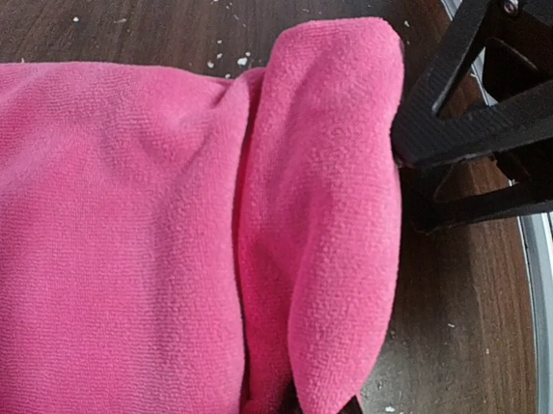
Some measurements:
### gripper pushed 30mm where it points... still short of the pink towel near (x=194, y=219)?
No

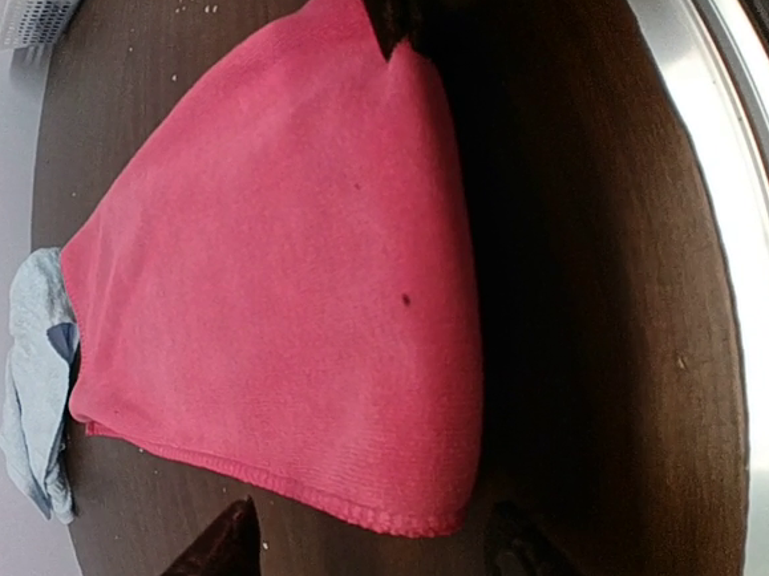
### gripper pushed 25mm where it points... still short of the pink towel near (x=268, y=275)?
Yes

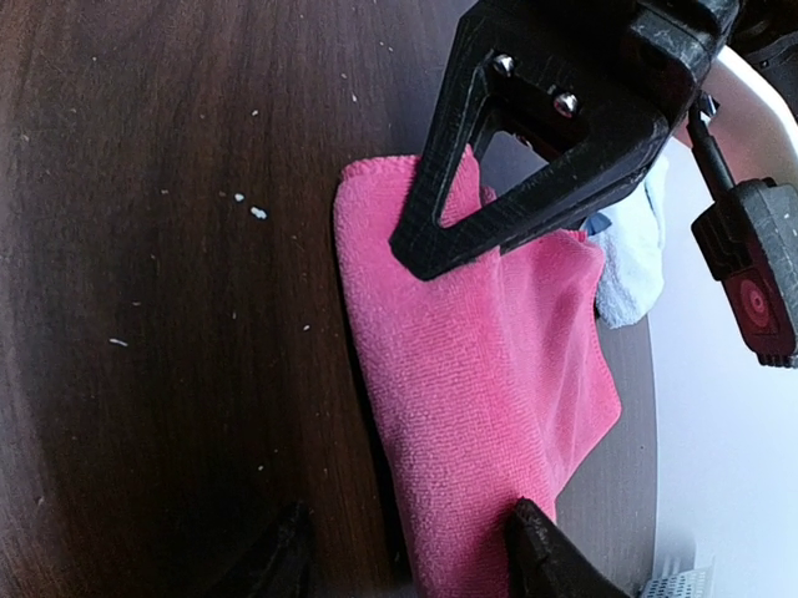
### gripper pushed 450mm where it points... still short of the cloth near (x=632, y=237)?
No

